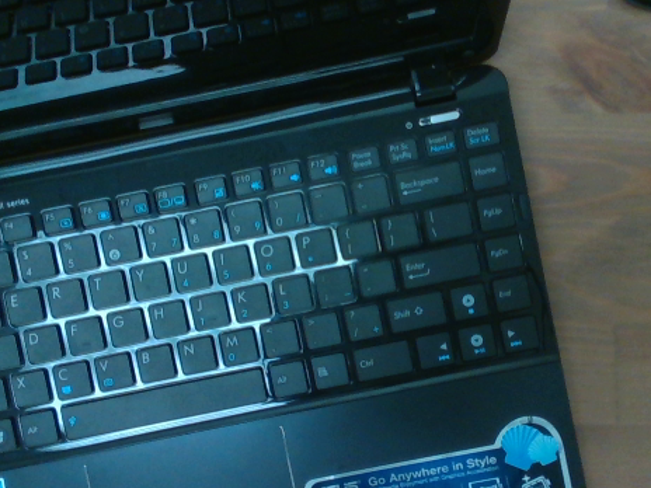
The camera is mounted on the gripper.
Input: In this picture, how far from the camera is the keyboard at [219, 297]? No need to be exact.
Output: Approximately 37 cm
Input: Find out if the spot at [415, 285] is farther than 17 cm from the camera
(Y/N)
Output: Y
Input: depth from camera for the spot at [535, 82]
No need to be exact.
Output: Approximately 39 cm
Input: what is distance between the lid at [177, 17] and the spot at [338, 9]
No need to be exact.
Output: Approximately 7 cm
